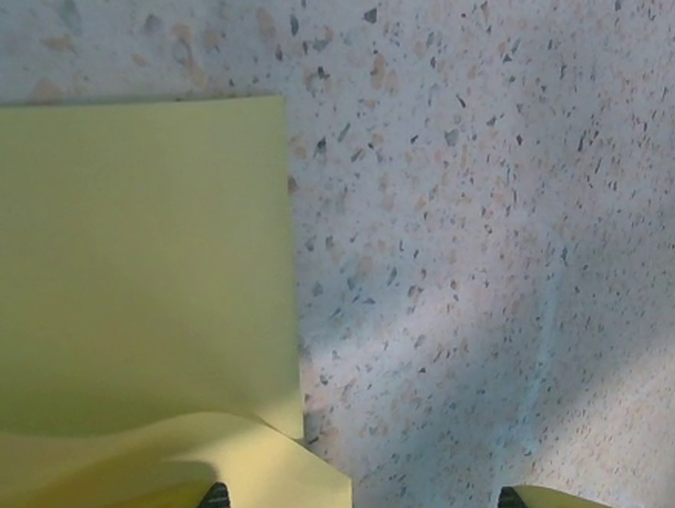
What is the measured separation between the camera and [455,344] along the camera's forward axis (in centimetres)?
14.1

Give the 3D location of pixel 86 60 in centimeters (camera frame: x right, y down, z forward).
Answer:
(-2.8, -2.1, 6.8)

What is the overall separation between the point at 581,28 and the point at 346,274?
93mm

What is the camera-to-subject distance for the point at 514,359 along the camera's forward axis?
166 millimetres

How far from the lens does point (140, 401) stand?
0.264ft

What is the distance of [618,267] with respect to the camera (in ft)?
0.694

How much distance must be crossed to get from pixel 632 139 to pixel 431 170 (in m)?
0.107

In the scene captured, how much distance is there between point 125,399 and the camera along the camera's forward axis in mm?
79

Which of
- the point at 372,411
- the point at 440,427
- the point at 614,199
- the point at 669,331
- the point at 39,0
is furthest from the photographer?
the point at 669,331

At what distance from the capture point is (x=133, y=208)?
7.4 centimetres

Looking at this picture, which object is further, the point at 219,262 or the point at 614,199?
the point at 614,199

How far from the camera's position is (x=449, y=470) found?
15.5cm

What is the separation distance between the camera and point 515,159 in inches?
5.53

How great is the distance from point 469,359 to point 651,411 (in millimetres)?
211

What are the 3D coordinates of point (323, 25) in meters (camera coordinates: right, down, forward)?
(-0.002, -0.034, 0.091)

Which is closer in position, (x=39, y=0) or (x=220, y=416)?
(x=39, y=0)
